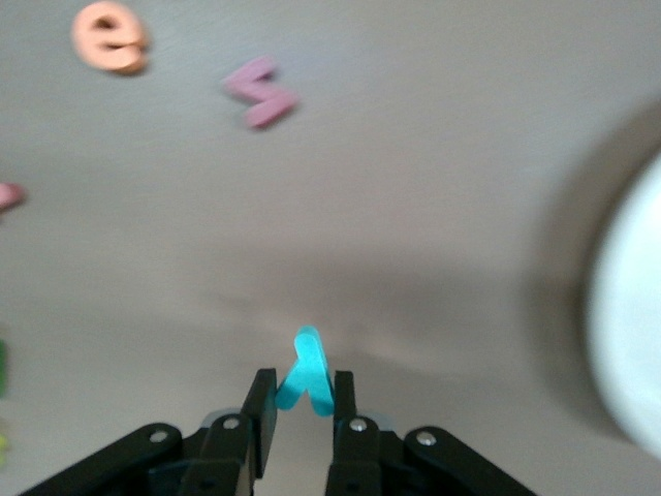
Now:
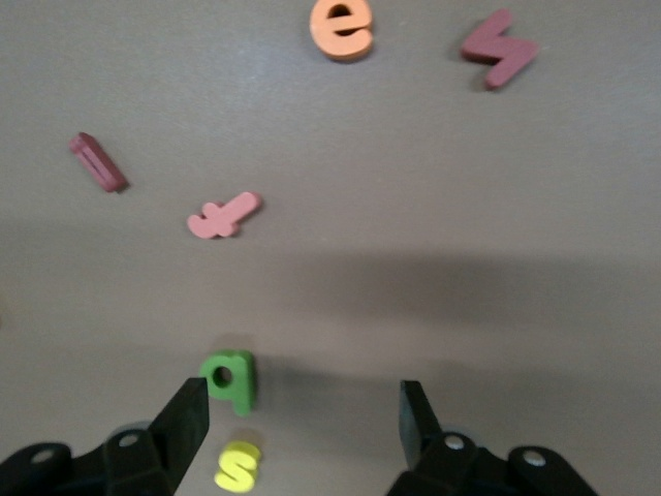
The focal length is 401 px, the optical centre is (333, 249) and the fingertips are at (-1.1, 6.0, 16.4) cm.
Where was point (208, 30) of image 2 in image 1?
out of view
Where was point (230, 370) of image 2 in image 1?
out of view
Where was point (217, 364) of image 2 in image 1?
out of view
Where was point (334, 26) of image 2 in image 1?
[99, 37]
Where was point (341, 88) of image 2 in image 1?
[107, 99]
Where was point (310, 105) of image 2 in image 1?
[75, 111]
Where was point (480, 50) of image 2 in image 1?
[238, 90]
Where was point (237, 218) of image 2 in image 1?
out of view
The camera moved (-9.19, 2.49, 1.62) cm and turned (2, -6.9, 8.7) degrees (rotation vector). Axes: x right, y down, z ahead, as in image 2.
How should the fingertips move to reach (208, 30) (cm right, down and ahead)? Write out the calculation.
In image 1: out of view, so can't triangulate
Estimated depth: about 17.6 cm
Right of the camera = (x - centre x) * depth / focal length = (208 - 333) * 17.6 / 401 = -5.5 cm
Down from the camera = (y - centre y) * depth / focal length = (30 - 249) * 17.6 / 401 = -9.6 cm
Offset = (right, down, depth) - fingertips = (-5.5, -9.6, 17.6) - (-1.1, 6.0, 16.4) = (-4.4, -15.6, 1.2) cm
If I closed now, would that point be between the fingertips? no
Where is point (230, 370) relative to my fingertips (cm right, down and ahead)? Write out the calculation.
In image 1: out of view, so can't triangulate
Estimated depth: about 20.3 cm
Right of the camera = (x - centre x) * depth / focal length = (230 - 333) * 20.3 / 401 = -5.2 cm
Down from the camera = (y - centre y) * depth / focal length = (370 - 249) * 20.3 / 401 = 6.1 cm
Offset = (right, down, depth) - fingertips = (-5.2, 6.1, 20.3) - (-1.1, 6.0, 16.4) = (-4.1, 0.1, 3.9) cm
If I closed now, would that point be between the fingertips? no
